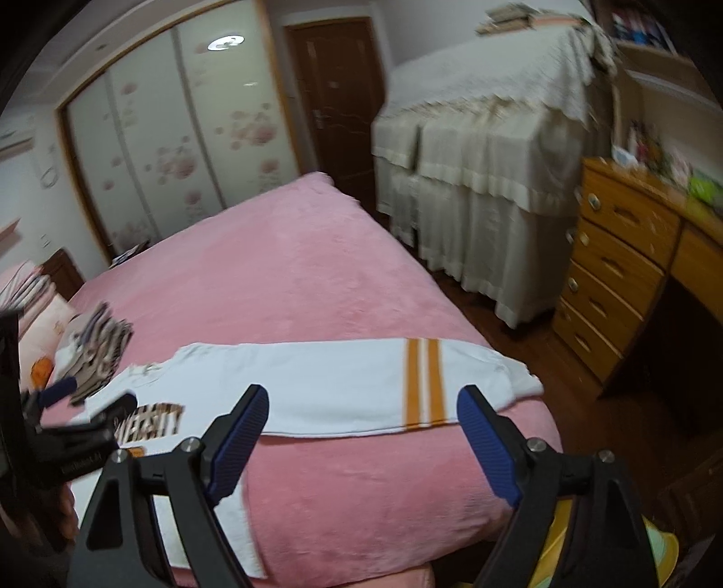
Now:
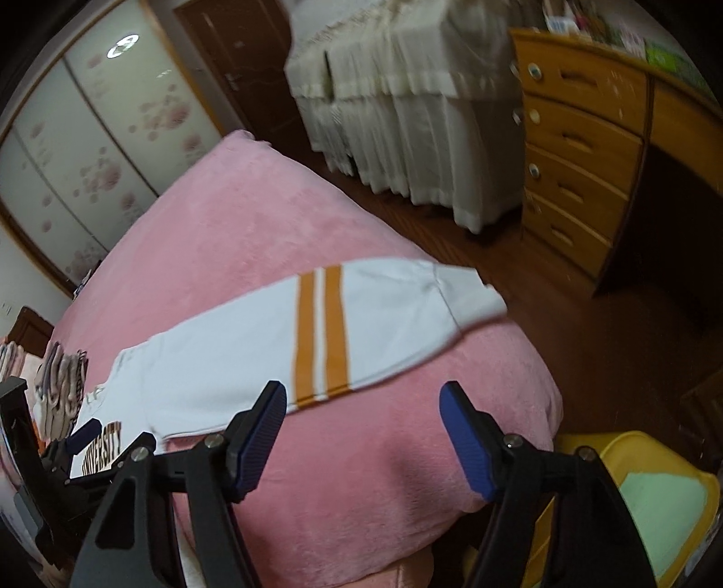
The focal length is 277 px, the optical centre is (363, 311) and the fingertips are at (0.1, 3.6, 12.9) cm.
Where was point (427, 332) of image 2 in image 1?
[497, 396]
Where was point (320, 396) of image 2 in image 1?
[423, 424]
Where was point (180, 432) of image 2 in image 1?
[273, 432]
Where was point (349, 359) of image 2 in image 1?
[445, 404]
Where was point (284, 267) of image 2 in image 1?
[390, 328]
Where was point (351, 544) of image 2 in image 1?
[416, 533]
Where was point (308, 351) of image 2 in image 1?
[415, 393]
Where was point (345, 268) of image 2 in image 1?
[441, 342]
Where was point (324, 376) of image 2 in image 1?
[427, 412]
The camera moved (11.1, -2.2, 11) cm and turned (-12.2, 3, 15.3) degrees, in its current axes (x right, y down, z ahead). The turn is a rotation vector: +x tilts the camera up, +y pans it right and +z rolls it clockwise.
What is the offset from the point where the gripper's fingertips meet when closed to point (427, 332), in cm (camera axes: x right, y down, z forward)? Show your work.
Match in image 1: (497, 396)
Lens distortion: too large to triangulate
Depth by eye ~ 21.0 cm
Right of the camera = (x - centre x) * depth / focal length = (427 - 363) * 21.0 / 277 = 4.9 cm
Down from the camera = (y - centre y) * depth / focal length = (332 - 311) * 21.0 / 277 = 1.6 cm
From the fingertips = (right, down, depth) - fingertips = (4.9, 1.6, 21.0) - (0.1, 3.6, 12.9) = (4.8, -2.0, 8.1) cm
Would closing now pinch that exact spot? no
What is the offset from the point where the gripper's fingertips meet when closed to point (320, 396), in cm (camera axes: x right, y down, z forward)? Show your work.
Match in image 1: (423, 424)
Lens distortion: too large to triangulate
Depth by eye ~ 20.9 cm
Right of the camera ~ -3.4 cm
Down from the camera ~ 6.7 cm
From the fingertips = (right, down, depth) - fingertips = (-3.4, 6.7, 20.9) - (0.1, 3.6, 12.9) = (-3.5, 3.1, 8.0) cm
Would closing now pinch that exact spot? no
